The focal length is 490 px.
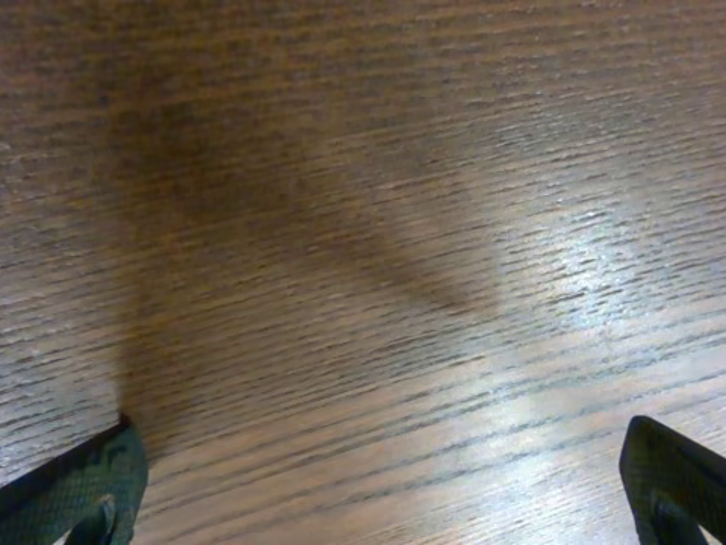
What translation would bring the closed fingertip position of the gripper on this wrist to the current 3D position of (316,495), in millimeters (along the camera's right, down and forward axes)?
(-14, 19, 21)

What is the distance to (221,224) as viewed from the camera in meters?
0.087

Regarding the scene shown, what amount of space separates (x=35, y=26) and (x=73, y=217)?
28 millimetres

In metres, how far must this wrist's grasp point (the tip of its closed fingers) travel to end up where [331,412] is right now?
0.017

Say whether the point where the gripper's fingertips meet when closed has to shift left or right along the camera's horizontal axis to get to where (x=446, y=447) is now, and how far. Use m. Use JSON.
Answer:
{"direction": "right", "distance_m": 0.017}

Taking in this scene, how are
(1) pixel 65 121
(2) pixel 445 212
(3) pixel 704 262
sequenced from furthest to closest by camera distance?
(3) pixel 704 262 → (2) pixel 445 212 → (1) pixel 65 121

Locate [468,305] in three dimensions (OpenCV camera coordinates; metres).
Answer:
(0.023, 0.007, 0.106)

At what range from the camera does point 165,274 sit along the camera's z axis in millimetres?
88

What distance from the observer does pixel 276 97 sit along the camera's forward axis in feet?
0.267

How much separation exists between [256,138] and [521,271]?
0.062 metres

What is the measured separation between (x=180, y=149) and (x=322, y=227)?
2.7 cm

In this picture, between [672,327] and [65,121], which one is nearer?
[65,121]

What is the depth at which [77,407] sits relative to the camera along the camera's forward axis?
3.68 inches

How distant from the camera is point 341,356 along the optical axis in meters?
0.103

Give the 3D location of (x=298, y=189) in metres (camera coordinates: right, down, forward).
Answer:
(-0.011, -0.015, 0.088)

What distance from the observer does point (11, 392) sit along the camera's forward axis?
0.089m

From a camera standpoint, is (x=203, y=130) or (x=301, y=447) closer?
(x=203, y=130)

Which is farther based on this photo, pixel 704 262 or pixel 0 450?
pixel 704 262

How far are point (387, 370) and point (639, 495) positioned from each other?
0.175 feet

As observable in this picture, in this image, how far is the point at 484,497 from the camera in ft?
0.433

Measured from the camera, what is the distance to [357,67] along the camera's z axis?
3.25 inches

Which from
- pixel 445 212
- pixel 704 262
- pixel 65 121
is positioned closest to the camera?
pixel 65 121

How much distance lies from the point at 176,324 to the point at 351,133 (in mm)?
47

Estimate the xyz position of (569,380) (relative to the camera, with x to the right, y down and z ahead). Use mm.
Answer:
(53, 28, 123)

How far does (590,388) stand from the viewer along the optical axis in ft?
0.414

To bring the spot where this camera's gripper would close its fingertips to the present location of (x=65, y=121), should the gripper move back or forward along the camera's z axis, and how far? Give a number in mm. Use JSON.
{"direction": "back", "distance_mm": 20}

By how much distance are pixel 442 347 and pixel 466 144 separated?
0.044 metres
